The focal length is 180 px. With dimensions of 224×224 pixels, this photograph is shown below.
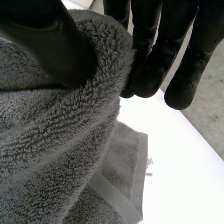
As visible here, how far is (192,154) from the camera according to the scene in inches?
20.25

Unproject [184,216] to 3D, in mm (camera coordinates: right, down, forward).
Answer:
(138, 198, 342)

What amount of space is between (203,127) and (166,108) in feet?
0.471

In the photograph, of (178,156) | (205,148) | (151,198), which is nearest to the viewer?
(151,198)

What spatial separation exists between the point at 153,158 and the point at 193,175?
12.2 centimetres

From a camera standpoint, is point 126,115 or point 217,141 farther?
point 217,141

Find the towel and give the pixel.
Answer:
(42,140)

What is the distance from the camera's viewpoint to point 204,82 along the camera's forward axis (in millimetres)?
605

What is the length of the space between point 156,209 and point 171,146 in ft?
0.662

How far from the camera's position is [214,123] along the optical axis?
0.592 m

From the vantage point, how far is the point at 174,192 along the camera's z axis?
37.5 centimetres

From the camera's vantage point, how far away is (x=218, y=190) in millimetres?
456

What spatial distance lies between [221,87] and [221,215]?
373 mm

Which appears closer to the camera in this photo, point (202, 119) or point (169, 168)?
point (169, 168)

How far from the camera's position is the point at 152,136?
48.2 cm

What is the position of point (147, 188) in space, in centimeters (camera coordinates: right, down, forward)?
(7.0, 14.8, 35.5)

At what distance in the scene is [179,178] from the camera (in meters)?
0.416

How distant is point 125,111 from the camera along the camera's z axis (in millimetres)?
491
